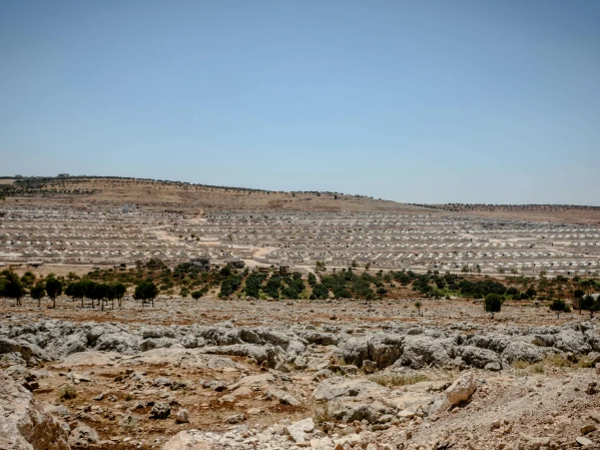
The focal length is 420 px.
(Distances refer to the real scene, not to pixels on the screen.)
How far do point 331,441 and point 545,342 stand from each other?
11.4 m

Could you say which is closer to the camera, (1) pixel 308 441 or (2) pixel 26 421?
(2) pixel 26 421

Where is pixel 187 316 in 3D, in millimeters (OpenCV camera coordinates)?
(-7918, 6488, 29499)

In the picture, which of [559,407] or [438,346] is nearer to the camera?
[559,407]

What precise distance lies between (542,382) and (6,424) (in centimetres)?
904

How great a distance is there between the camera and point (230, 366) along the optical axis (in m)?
12.3

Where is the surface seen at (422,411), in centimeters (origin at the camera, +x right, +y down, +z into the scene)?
(234, 357, 792)

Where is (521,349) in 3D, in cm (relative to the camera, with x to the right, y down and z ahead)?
(715, 404, 1344)

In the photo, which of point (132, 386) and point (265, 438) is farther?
point (132, 386)

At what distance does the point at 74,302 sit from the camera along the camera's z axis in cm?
4104

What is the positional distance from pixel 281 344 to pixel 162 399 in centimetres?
778

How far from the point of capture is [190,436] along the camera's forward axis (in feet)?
23.5

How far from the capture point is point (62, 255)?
72228mm

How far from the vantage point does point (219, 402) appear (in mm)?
9329

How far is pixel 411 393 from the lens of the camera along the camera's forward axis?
30.1ft

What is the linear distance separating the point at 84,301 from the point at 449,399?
44.6 metres

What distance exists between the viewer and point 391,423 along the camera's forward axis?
768 cm

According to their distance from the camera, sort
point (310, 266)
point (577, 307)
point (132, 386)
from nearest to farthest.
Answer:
point (132, 386)
point (577, 307)
point (310, 266)

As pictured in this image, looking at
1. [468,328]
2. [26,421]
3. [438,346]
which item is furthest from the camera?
[468,328]

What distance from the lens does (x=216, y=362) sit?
1244 cm

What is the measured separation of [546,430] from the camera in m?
5.65

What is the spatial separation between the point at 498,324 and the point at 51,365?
25.7m

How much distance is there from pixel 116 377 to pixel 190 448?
16.4 ft
